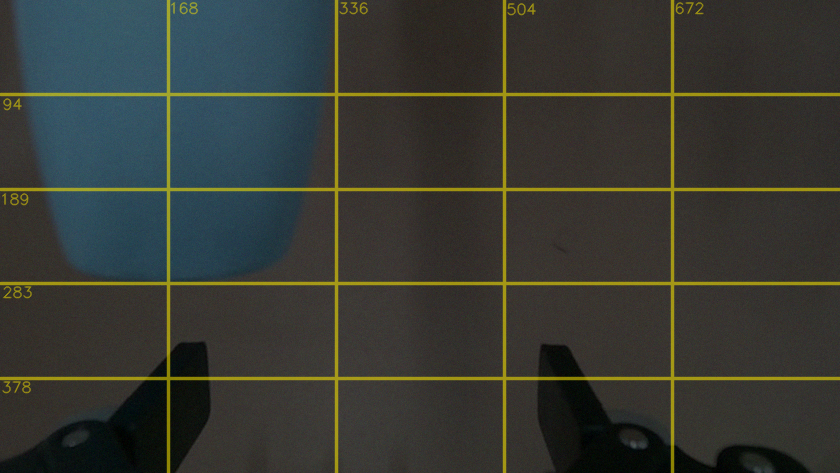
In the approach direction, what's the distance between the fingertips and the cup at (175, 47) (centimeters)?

~1.9 cm.

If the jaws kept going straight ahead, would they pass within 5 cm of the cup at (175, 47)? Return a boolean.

False

